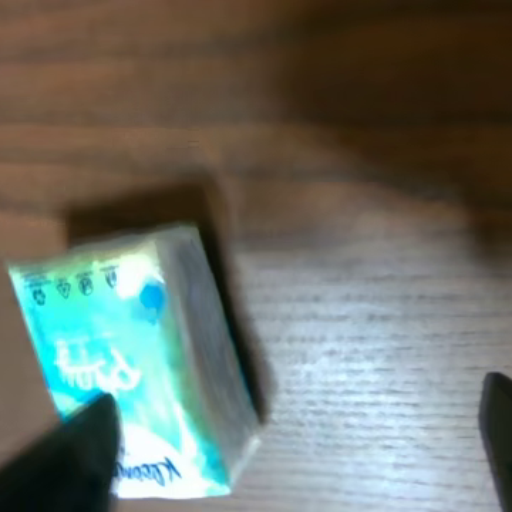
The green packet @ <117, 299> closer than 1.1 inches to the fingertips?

No.

